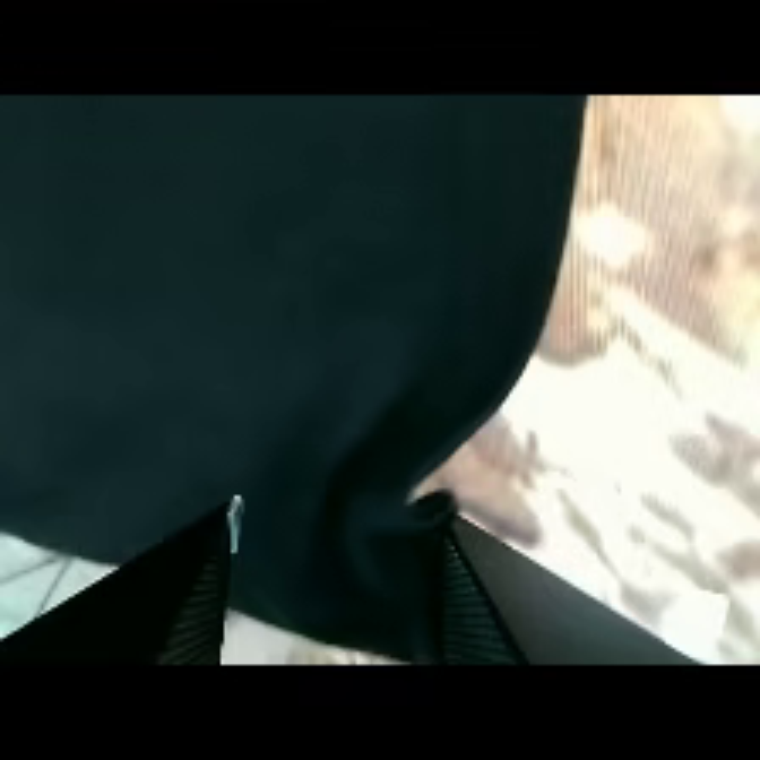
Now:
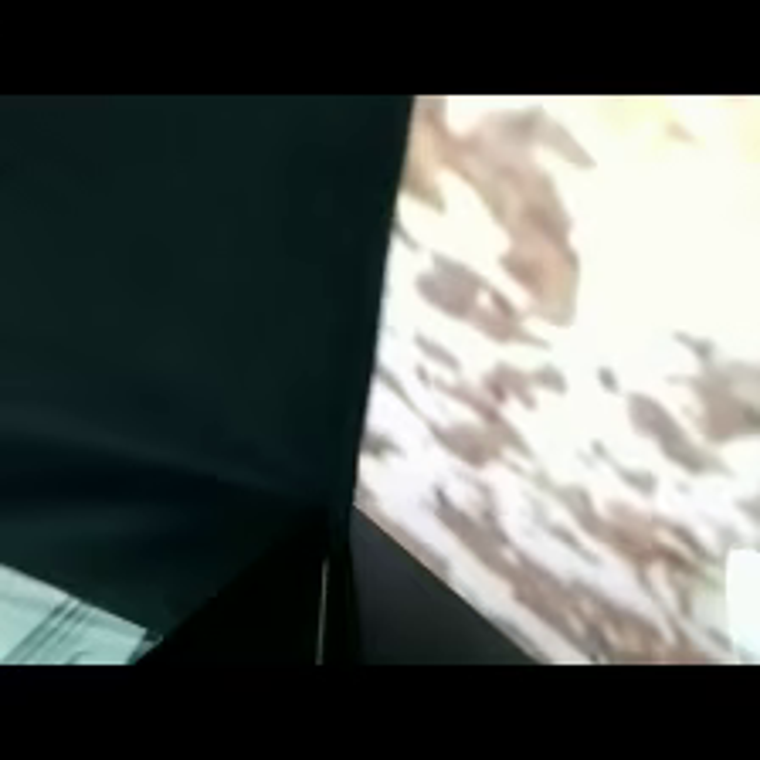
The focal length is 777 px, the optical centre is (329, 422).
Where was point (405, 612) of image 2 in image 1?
on the gripper
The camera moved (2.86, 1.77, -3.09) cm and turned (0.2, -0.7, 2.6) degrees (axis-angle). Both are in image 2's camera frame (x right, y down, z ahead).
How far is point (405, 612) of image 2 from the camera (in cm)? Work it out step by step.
Same point in image 1: it moves with the camera, so can't triangulate
Estimated depth ≈ 14.0 cm
